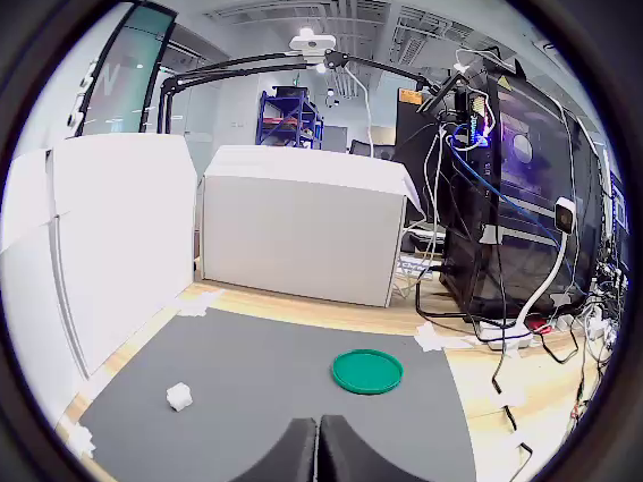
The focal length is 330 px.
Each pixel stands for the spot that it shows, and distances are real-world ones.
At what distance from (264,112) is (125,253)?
5.071 meters

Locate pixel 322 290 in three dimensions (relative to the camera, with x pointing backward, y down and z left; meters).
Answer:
(-0.547, 0.084, -0.002)

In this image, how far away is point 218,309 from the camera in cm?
47.1

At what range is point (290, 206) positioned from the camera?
0.516 m

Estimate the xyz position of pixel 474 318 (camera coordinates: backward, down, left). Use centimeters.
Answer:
(-47.6, 13.1, -26.5)

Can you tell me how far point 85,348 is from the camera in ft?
0.751

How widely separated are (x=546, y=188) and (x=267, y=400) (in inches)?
22.45

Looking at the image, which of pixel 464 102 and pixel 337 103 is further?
pixel 337 103

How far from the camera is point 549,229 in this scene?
44.3cm

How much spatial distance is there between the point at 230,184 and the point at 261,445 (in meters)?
0.416

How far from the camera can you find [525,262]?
463 mm

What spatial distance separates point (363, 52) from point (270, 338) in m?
6.195

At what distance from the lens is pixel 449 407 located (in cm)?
27.6

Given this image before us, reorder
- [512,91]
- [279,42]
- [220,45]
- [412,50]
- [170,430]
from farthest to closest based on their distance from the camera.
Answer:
[279,42] > [412,50] > [220,45] > [512,91] > [170,430]

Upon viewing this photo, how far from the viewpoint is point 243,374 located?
0.325 m

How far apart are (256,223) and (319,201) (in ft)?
0.363

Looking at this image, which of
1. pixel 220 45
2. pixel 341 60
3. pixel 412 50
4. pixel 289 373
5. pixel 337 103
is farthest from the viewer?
pixel 337 103

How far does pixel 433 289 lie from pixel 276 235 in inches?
13.43

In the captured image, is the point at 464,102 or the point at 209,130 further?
the point at 209,130

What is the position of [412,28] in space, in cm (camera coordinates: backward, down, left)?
(-345.8, -334.0, -144.4)

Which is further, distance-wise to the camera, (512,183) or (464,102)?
(464,102)

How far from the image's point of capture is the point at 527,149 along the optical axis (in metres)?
0.413

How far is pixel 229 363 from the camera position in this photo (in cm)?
34.1
